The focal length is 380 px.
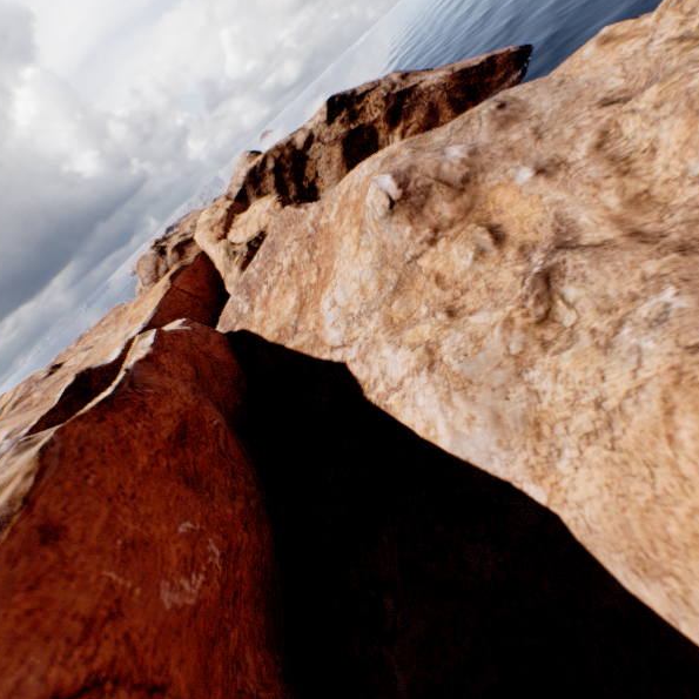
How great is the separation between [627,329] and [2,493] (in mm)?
12628

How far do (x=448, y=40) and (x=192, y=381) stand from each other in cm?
8852

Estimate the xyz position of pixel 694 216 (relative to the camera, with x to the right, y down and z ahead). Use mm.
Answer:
(8430, -3263, 9355)

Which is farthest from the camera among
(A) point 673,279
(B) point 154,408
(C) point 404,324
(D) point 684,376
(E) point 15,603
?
(C) point 404,324

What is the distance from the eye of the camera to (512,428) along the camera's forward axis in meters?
9.95

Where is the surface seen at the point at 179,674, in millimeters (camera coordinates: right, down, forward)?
(-2883, 5482, 6350)

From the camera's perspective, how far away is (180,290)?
32.1m

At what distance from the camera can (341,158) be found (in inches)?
1681

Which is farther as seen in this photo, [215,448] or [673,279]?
[215,448]

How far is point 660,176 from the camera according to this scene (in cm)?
1039

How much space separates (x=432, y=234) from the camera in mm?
14510

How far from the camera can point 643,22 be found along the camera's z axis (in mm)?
13367

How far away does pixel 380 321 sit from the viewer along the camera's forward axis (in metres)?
15.9

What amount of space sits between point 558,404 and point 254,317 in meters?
17.4

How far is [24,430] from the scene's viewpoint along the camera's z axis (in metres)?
24.2

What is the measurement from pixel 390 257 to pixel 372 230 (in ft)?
5.72

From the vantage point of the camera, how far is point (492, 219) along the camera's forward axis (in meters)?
13.5

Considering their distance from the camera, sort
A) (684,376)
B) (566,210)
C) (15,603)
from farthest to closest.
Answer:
(566,210) > (684,376) > (15,603)

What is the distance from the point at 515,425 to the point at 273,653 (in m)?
8.53

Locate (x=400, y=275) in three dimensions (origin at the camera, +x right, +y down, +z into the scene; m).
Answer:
(2.07, -3.09, 15.54)

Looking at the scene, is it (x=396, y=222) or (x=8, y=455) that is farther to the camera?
(x=8, y=455)

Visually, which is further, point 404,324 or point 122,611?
point 404,324

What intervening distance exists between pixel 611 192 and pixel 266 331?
16548 mm
